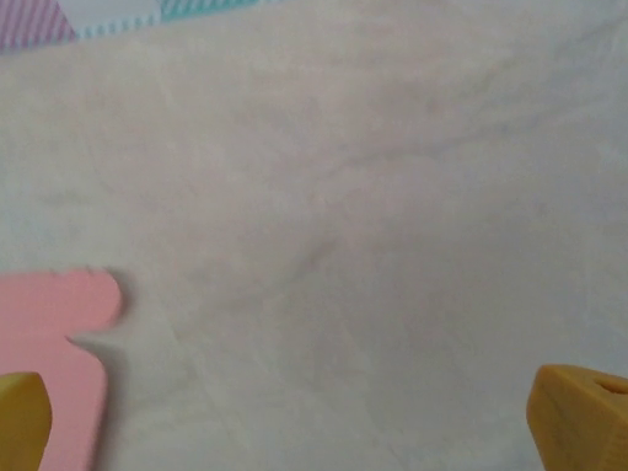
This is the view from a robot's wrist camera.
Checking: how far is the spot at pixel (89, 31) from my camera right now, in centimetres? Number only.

42.0

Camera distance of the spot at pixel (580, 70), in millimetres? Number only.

310

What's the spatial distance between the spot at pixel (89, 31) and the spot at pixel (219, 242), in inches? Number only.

11.2

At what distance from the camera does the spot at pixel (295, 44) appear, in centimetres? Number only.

36.1

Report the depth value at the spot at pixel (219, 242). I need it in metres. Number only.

0.275

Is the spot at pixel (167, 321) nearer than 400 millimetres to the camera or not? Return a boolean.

True

